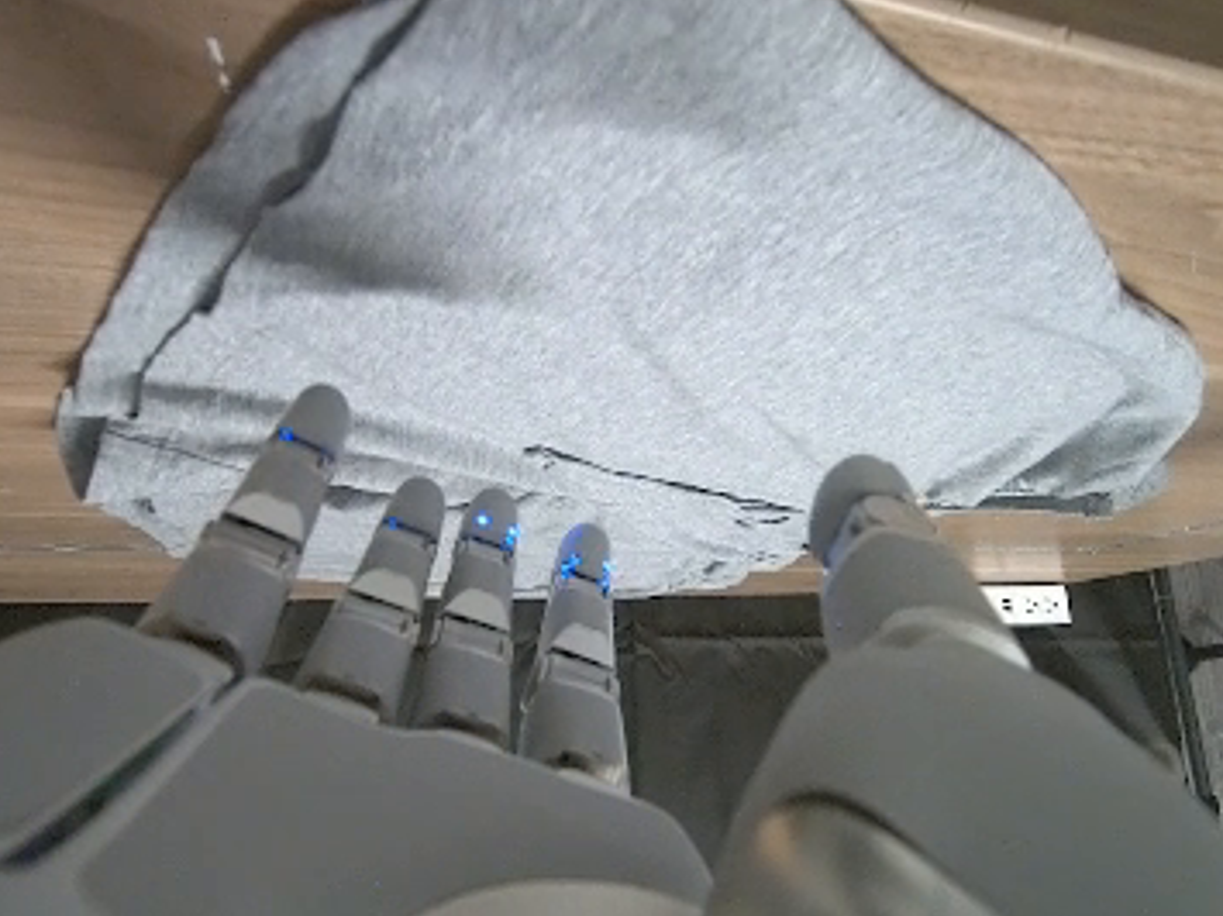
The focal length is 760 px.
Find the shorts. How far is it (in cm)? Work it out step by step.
Pixel: (618, 232)
Edge pixels: (139, 249), (1104, 249)
Size in the image = 1104 − 139 = 965 px
True size ≈ 25.7 cm
Depth = focal length × true size ÷ size in the image = 760 × 25.7 ÷ 965 = 20.2 cm
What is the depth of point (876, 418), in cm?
31.6
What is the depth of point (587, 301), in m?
0.224
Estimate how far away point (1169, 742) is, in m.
1.024
